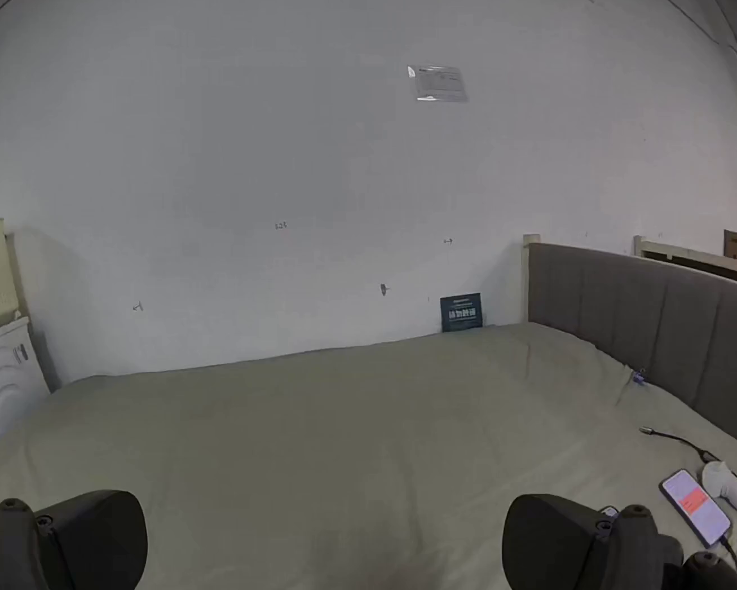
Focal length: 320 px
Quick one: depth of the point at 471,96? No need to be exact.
44 inches.

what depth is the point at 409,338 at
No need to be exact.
47 inches.

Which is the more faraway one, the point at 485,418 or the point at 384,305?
The point at 384,305.

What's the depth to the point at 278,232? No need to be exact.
43 inches.

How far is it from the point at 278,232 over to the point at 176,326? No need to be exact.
22 inches.

